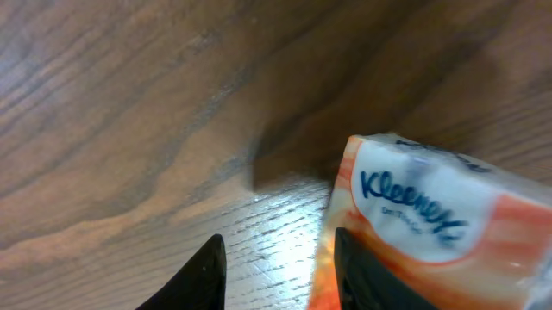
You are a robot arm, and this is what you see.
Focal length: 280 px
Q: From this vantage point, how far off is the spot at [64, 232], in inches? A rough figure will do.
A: ~6 inches
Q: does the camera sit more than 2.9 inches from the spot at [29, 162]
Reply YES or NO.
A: YES
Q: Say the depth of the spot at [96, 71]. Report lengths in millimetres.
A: ~119 millimetres
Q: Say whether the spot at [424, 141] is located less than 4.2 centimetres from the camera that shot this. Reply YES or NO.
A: NO
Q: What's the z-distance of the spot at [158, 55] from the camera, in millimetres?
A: ~110 millimetres
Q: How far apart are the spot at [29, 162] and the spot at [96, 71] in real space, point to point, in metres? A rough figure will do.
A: ~0.07 metres
